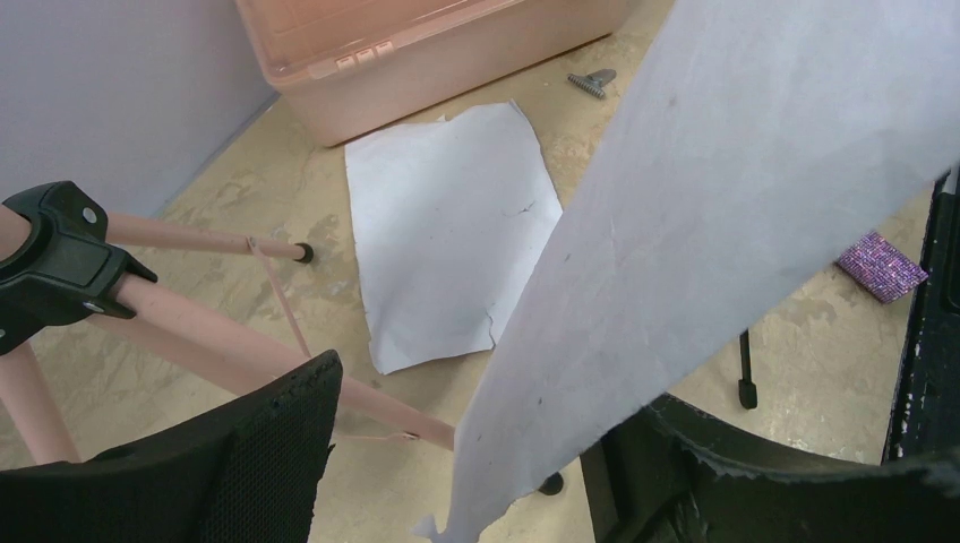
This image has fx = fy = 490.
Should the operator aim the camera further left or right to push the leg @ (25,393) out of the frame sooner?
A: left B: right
B
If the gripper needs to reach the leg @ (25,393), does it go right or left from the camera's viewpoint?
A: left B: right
A
